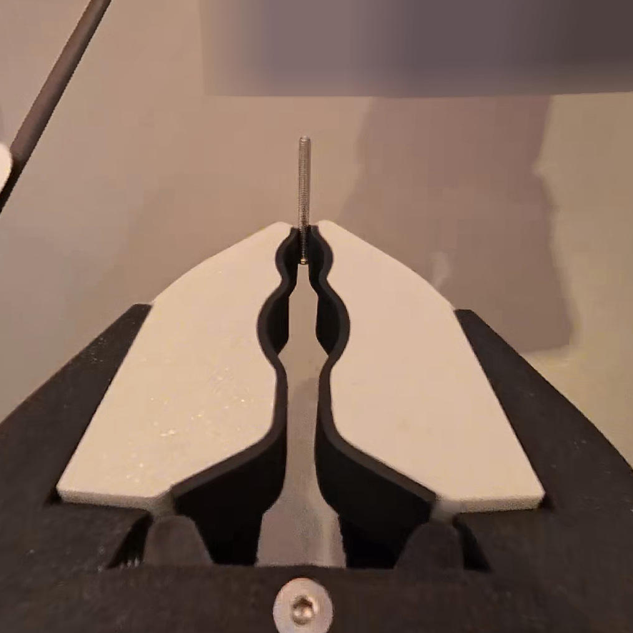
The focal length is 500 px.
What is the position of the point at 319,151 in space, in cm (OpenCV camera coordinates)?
(0.1, -10.1, 29.6)

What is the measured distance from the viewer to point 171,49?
354mm

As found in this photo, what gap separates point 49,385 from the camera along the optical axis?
0.08m

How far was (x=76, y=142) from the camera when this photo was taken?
0.35 meters

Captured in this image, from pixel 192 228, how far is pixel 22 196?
0.14 metres

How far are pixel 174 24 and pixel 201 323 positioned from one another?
14.30 inches

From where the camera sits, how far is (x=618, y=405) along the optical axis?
22.2 centimetres

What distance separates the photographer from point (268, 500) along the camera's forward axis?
80 millimetres

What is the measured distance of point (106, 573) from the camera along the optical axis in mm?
55

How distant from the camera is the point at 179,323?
0.09 metres

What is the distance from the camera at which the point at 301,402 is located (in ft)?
0.83

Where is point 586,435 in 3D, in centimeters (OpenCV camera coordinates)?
(3.9, 1.6, 7.6)

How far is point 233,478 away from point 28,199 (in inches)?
13.61

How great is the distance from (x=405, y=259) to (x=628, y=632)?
0.22 meters

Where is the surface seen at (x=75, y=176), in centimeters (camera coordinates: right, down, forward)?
(-16.7, -9.8, 33.6)

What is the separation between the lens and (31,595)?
0.06 metres
